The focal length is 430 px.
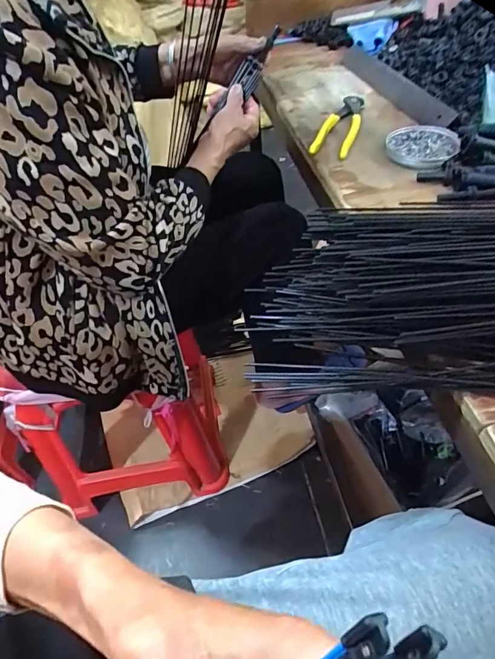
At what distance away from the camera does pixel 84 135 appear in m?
0.425

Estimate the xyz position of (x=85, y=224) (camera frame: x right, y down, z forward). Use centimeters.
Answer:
(-17.2, -11.1, 45.8)

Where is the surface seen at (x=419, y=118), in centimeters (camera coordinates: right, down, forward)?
(23.8, -29.4, 60.1)

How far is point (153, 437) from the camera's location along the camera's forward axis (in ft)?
3.611

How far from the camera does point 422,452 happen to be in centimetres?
84.9

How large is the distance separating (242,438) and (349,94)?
0.799 meters

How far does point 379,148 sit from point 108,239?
1.194 feet

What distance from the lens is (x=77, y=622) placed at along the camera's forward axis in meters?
0.210

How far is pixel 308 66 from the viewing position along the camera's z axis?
2.580 feet

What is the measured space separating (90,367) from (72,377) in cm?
5.1

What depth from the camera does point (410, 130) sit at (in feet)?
1.865

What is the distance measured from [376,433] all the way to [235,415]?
0.391 m

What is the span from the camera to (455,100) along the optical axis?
1.989ft

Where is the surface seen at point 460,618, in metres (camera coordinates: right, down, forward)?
(0.138, 0.187, 0.280)

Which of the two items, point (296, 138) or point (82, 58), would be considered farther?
point (296, 138)

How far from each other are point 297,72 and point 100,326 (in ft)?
1.849

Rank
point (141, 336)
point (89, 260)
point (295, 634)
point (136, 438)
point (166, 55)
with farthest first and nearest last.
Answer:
point (136, 438) > point (166, 55) > point (141, 336) > point (89, 260) > point (295, 634)

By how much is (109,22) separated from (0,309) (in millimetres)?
1464

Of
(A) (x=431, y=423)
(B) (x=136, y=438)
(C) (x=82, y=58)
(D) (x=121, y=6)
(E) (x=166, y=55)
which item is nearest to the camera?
(C) (x=82, y=58)

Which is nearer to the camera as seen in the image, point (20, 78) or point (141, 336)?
point (20, 78)

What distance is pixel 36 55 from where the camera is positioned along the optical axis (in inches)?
14.30

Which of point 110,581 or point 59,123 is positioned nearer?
point 110,581

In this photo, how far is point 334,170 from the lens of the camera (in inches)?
21.23
